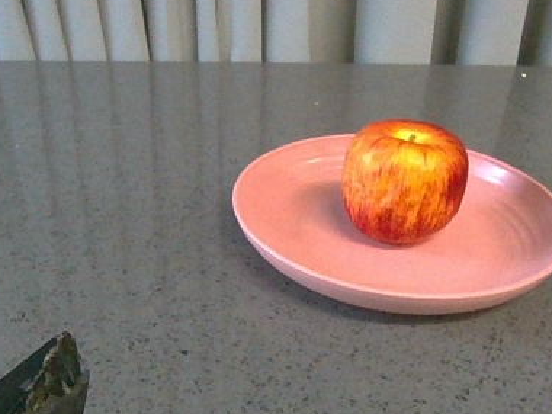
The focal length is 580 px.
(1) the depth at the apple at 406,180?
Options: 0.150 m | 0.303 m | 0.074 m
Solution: 0.303 m
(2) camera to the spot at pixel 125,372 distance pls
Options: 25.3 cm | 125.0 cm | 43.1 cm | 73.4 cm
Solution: 25.3 cm
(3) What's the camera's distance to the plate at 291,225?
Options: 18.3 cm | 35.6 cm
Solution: 35.6 cm
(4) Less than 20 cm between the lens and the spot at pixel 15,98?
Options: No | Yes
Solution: No
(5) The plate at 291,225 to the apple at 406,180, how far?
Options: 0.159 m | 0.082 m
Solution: 0.082 m
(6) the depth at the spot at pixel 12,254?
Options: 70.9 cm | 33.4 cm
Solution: 33.4 cm
